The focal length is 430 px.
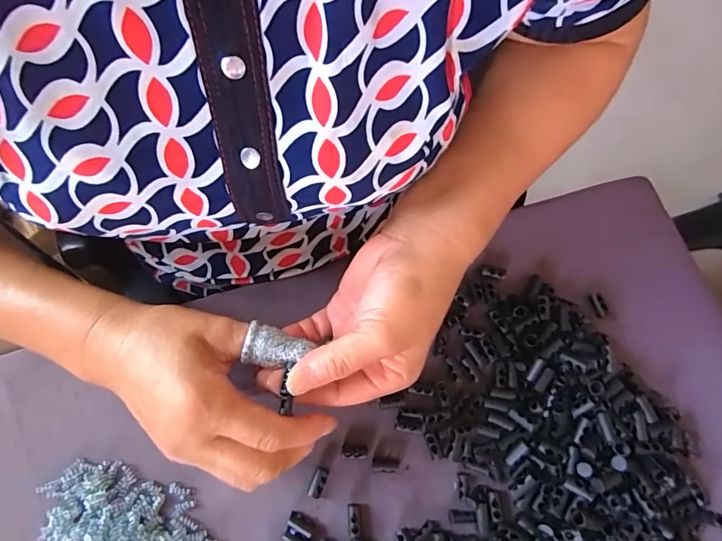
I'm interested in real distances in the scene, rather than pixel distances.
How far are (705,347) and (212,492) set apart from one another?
378 mm

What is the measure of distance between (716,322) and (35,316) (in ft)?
1.546

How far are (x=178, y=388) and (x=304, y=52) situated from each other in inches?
6.72

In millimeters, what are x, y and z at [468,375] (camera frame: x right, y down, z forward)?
(76, 75, 317)

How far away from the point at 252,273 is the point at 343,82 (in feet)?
0.558

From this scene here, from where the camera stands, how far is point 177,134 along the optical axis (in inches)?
8.06

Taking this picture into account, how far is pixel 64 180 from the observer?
20.5 centimetres

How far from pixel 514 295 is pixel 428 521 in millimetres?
168

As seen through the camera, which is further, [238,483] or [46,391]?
[46,391]

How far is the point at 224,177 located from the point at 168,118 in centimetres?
3.8

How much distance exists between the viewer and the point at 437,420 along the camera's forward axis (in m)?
0.303

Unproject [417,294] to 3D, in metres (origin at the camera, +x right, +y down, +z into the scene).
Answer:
(0.029, 0.013, 0.233)

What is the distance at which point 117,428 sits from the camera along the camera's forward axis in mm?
296

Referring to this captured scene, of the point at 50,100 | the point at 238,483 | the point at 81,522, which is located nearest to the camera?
the point at 50,100

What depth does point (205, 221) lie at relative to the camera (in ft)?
0.808

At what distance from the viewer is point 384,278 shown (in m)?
0.239

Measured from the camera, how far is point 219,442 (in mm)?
216

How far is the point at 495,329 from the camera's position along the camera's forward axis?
1.064 feet

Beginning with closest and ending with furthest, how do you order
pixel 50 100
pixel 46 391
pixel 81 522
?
1. pixel 50 100
2. pixel 81 522
3. pixel 46 391

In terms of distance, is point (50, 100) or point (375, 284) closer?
point (50, 100)

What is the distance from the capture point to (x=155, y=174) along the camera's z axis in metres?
0.212

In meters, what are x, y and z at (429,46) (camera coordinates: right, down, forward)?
(0.030, -0.099, 0.194)
